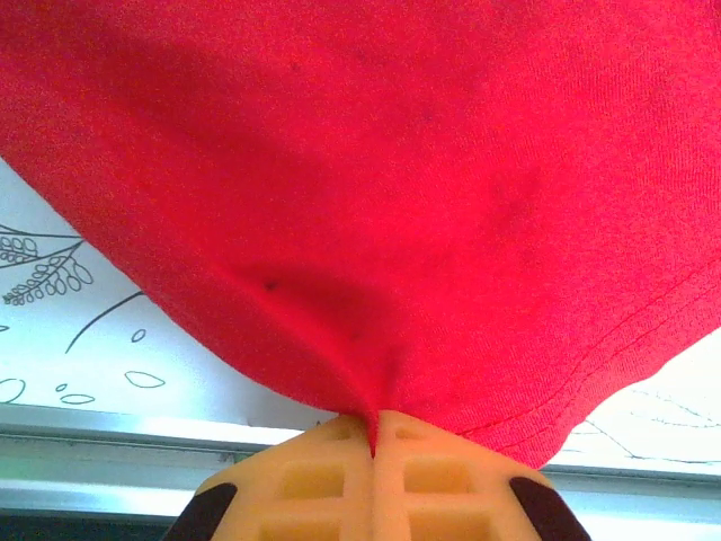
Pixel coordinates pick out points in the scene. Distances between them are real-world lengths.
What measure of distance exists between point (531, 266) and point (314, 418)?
0.210ft

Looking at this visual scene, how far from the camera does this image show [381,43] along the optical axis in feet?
0.27

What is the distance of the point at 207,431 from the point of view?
11.2cm

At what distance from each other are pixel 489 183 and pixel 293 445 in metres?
0.06

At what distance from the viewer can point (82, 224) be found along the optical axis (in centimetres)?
8.8

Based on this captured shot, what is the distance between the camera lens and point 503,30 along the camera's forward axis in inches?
3.31

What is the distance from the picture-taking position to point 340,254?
9.1 cm

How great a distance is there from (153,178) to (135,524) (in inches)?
3.41

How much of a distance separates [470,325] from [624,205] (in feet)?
0.14

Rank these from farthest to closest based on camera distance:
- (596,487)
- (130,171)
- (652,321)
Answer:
(596,487)
(652,321)
(130,171)

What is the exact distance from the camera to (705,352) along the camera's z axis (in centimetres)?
11.8

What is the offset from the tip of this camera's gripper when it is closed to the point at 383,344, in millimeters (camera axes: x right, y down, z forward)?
(2, -18, 3)

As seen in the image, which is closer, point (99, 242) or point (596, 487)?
point (99, 242)

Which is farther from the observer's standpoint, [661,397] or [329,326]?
[661,397]

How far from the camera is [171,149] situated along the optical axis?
85 millimetres

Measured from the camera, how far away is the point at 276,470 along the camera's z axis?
0.07 meters

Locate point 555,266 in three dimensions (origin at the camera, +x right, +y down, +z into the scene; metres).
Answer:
(0.043, -0.001, 0.098)

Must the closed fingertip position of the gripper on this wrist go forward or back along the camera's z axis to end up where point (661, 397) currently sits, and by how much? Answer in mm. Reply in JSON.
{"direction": "forward", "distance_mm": 26}

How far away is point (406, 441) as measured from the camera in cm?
7.6

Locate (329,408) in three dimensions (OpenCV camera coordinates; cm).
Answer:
(-0.8, 3.0, 9.5)

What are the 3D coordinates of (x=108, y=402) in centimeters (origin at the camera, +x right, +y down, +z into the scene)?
(-6.1, 3.1, 10.4)

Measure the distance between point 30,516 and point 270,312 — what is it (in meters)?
0.08

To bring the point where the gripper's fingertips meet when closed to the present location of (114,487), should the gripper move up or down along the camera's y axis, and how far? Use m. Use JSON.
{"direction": "down", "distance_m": 0.023}

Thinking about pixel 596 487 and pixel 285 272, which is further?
pixel 596 487

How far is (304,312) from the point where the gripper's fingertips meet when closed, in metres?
0.03

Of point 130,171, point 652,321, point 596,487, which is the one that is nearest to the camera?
point 130,171

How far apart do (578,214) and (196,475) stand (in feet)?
0.38
